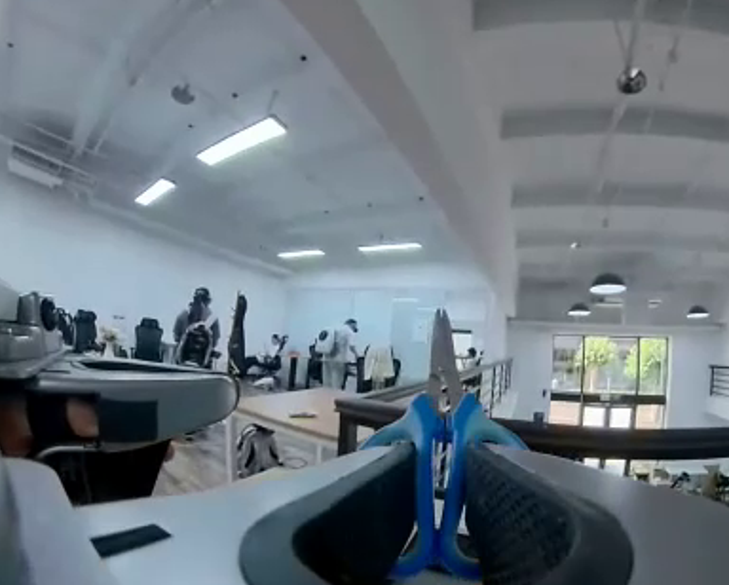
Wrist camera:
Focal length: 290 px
[INFO] straight-line distance pixel column 471, row 276 to pixel column 340, row 114 (metres): 3.76
[INFO] straight-line distance pixel column 559, row 90 to pixel column 395, row 226 (metres): 3.85
[INFO] straight-line distance pixel column 437, row 73 to pixel column 532, row 160 (metres): 2.56
[INFO] pixel column 395, row 226 range from camera (metres): 5.65
